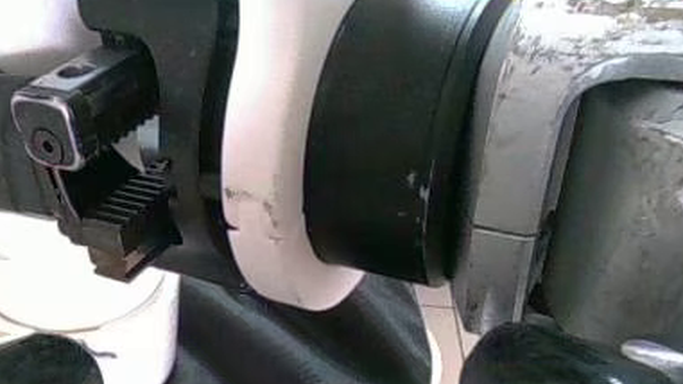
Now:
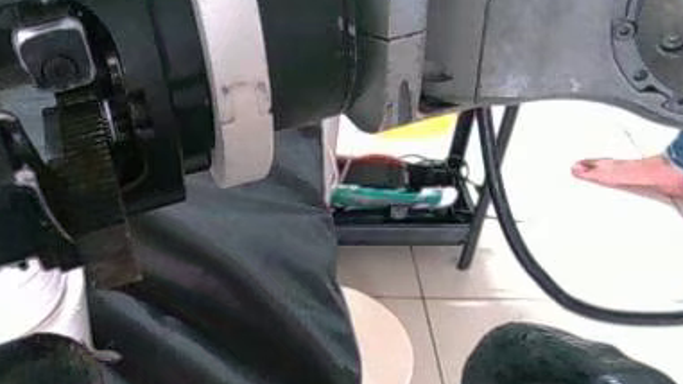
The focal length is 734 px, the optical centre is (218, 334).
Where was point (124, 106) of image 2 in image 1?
moved
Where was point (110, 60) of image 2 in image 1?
moved
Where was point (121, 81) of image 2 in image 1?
moved
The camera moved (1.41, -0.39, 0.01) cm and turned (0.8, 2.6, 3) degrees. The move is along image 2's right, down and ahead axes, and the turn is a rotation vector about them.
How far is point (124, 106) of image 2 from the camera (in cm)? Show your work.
In image 1: it moved, so can't triangulate
Estimated depth ≈ 11.3 cm
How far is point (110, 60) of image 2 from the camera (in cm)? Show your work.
In image 1: it moved, so can't triangulate
Estimated depth ≈ 10.8 cm
